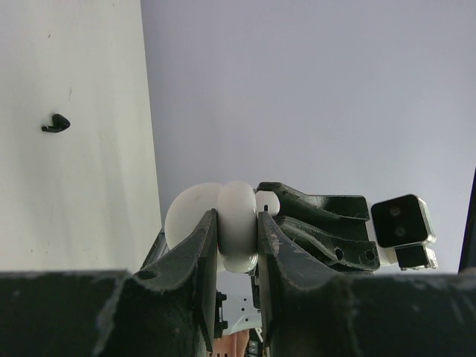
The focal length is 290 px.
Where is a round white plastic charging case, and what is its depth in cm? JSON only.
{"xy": [189, 219], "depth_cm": 15.0}
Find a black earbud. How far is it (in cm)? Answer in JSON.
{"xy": [56, 123], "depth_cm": 28.4}
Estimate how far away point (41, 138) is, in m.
0.27
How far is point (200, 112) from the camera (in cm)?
75.0
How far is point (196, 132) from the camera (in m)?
0.76
